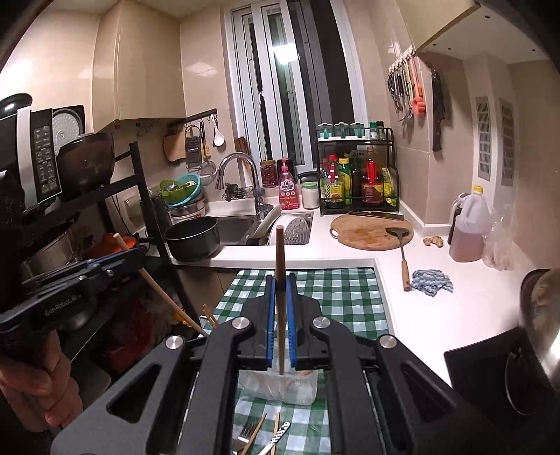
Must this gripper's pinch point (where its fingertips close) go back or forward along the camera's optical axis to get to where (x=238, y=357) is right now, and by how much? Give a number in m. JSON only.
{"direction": "back", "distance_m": 0.063}

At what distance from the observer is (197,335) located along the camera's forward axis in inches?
36.83

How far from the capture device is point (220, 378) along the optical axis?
5.1 centimetres

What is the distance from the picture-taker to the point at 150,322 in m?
0.772

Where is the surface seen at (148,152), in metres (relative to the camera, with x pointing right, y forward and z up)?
(-0.820, 1.103, 0.481)

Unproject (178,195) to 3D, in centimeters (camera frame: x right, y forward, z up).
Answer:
(-56.8, 109.8, 18.7)

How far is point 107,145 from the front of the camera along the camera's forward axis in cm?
50.0

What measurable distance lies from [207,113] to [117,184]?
0.792 meters

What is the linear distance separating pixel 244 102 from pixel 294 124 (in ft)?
1.159

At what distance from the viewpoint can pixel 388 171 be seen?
901 millimetres

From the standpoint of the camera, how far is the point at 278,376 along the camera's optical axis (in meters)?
0.264

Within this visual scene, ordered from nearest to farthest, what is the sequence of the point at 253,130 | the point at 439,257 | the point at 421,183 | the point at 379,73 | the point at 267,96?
1. the point at 439,257
2. the point at 421,183
3. the point at 379,73
4. the point at 267,96
5. the point at 253,130

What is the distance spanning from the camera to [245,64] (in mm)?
1060

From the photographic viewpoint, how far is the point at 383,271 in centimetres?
57.8

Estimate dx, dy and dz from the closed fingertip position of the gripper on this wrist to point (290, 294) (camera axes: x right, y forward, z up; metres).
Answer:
(0.004, -0.027, 0.004)

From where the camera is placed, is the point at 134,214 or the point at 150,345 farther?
the point at 134,214

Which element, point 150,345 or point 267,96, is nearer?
point 150,345

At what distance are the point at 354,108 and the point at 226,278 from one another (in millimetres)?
1098

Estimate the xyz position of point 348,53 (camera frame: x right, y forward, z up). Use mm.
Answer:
(393, 874, 1003)

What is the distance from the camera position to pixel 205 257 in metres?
0.779

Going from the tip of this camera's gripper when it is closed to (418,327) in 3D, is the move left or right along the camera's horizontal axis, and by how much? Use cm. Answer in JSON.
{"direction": "right", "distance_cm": 30.5}

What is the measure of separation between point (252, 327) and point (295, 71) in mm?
1342

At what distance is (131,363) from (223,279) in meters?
0.551

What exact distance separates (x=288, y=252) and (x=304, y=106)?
2.844 feet

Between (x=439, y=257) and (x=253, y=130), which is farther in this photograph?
(x=253, y=130)

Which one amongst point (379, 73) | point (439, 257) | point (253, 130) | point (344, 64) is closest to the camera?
point (439, 257)

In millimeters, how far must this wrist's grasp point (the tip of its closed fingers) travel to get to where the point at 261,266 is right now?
636
